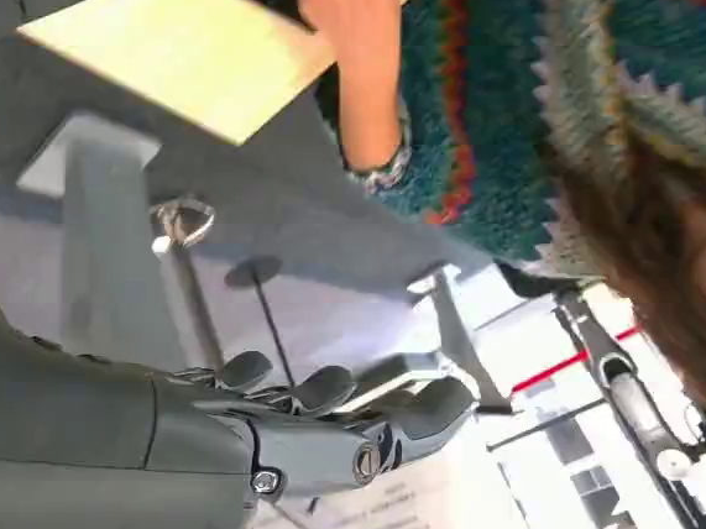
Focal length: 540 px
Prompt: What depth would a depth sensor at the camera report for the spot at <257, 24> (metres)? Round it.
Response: 0.5

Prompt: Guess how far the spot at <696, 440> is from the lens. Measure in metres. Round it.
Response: 1.7

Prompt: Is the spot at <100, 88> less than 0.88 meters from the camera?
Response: no

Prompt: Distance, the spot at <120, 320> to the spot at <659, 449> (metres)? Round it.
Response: 1.5

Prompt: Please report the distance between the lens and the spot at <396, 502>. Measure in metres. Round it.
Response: 5.2

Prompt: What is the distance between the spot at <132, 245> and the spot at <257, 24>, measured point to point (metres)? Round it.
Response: 1.0

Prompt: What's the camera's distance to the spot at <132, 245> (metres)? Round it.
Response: 1.4

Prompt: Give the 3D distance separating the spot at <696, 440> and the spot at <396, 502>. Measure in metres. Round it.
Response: 4.0

